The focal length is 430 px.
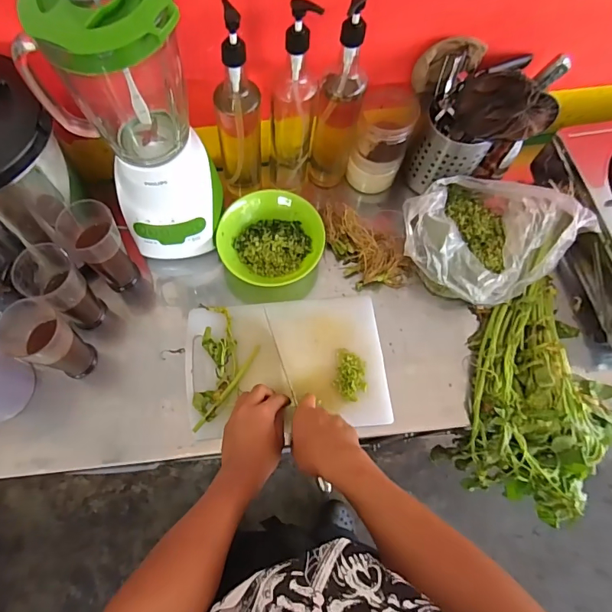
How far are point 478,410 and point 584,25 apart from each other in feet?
1.869

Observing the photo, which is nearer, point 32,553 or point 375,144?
point 375,144

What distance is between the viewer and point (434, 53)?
0.647m

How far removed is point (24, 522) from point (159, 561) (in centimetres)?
120.4

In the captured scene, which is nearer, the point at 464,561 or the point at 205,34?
the point at 464,561

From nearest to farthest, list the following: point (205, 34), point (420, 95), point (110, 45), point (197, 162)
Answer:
point (110, 45) → point (205, 34) → point (197, 162) → point (420, 95)

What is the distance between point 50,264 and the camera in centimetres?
65.6

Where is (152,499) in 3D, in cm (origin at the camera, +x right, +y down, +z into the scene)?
(-48.2, 60.5, 128.8)

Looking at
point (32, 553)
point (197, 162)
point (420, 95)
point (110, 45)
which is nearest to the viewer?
point (110, 45)

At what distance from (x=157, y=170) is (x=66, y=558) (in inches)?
49.13

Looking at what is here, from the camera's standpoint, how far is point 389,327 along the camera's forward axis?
2.352 ft

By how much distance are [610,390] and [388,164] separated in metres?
0.476

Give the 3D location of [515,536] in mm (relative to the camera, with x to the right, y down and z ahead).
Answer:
(623, 700, 1386)

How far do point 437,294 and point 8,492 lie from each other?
1.405 meters

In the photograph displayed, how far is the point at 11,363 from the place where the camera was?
584 millimetres

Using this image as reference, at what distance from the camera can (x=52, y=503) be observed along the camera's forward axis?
125.9 cm

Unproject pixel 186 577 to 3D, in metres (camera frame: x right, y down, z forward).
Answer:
(-0.112, 0.252, 0.386)

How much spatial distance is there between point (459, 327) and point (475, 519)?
91.8 centimetres

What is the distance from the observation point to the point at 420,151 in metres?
0.743

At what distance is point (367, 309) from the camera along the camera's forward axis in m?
0.718

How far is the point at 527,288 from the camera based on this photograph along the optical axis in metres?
0.712

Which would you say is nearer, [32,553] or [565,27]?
[565,27]

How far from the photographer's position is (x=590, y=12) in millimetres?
661
